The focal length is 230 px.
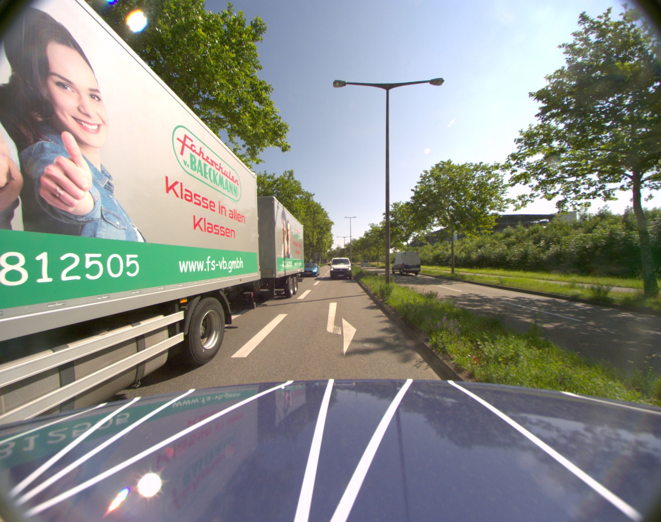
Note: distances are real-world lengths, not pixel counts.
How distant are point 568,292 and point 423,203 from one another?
532 inches

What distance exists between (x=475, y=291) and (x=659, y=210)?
2187 cm

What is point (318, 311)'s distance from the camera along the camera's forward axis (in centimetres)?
789

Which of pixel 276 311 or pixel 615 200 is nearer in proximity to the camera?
pixel 276 311

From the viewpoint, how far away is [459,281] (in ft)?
59.3

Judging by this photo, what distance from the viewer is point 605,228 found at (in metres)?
21.4

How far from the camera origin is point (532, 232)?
3271 cm

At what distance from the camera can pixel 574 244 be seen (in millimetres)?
21166

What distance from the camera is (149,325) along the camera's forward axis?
300 centimetres

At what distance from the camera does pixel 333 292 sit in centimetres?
1223

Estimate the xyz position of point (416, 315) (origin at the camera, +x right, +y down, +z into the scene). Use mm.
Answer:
(1744, 1067, 4772)

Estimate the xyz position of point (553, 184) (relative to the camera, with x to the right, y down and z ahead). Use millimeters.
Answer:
(10823, -3847, 11316)

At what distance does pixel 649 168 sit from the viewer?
8573 millimetres

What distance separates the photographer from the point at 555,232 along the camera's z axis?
2654 centimetres

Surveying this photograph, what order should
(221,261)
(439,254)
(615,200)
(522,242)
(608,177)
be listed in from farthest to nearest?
(439,254) > (522,242) > (615,200) > (608,177) > (221,261)

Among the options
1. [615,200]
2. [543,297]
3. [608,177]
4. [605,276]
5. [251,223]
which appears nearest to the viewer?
[251,223]

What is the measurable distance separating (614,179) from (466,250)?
33462 millimetres

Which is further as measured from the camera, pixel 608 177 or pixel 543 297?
pixel 543 297

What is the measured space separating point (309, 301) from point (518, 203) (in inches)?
509

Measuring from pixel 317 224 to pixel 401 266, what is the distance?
16122 mm

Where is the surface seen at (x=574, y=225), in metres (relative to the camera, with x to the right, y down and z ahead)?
(28.53, -4.50, 27.33)

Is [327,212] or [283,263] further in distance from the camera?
[327,212]

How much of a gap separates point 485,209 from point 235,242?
25.3 metres
